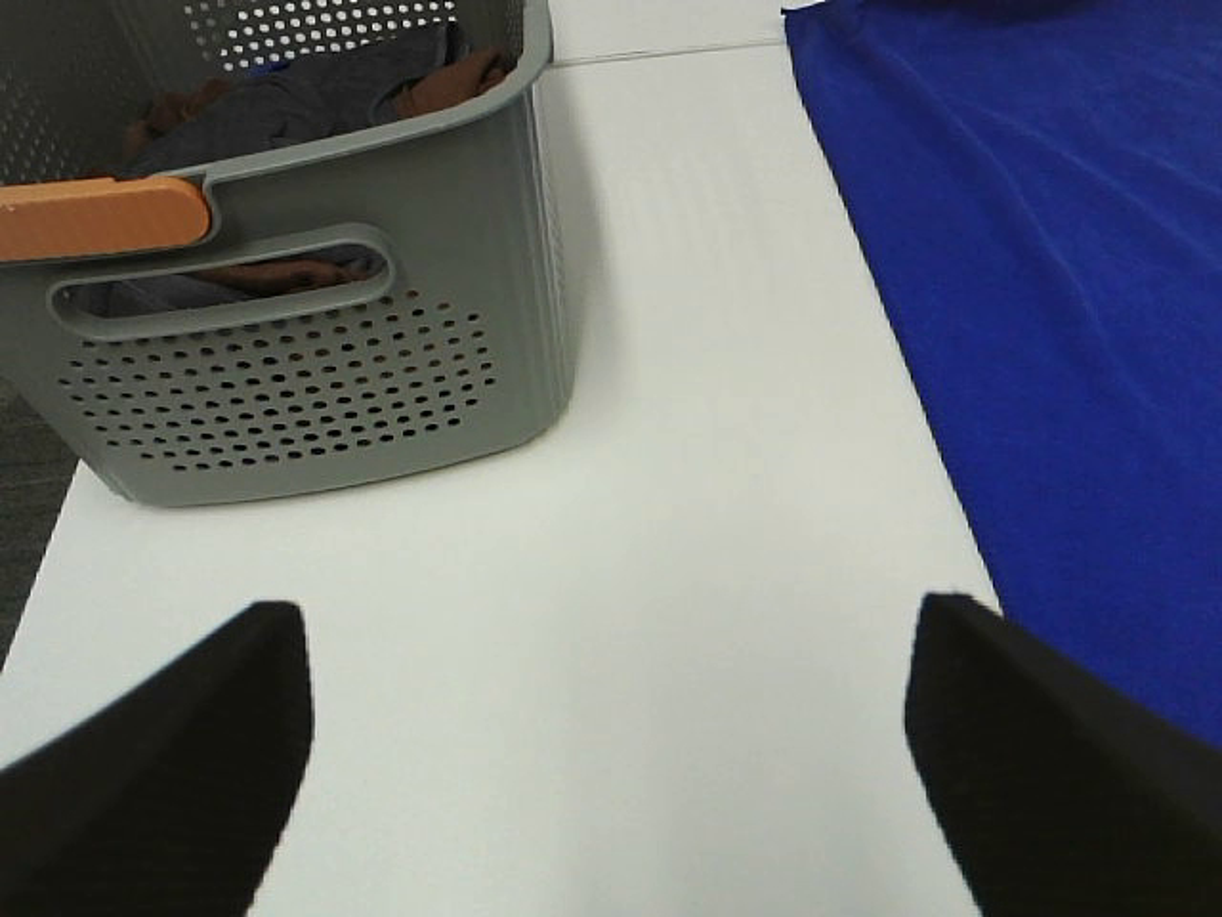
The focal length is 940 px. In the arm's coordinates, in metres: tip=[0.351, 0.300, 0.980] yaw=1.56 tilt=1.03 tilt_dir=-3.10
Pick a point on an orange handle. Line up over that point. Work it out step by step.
Orange handle: pixel (96, 216)
Going straight down, the gripper lands: below the image
Offset right in the image ≈ -0.166 m
Offset up in the image ≈ 0.187 m
Image right, in the arm's axes = (cos(yaw), sin(yaw)) = (cos(1.56), sin(1.56)) = (0.011, 1.000)
Image up, in the arm's axes = (-sin(yaw), cos(yaw)) = (-1.000, 0.011)
Move = offset right · image right + offset up · image up = -0.166 · (0.011, 1.000) + 0.187 · (-1.000, 0.011) = (-0.189, -0.164) m
Target = tip + move = (0.351, 0.300) + (-0.189, -0.164) = (0.162, 0.136) m
Distance to move = √((-0.189)² + (-0.164)²) = 0.250 m
Lined up before moving (within 0.02 m)? 0.250 ≥ 0.02, so no
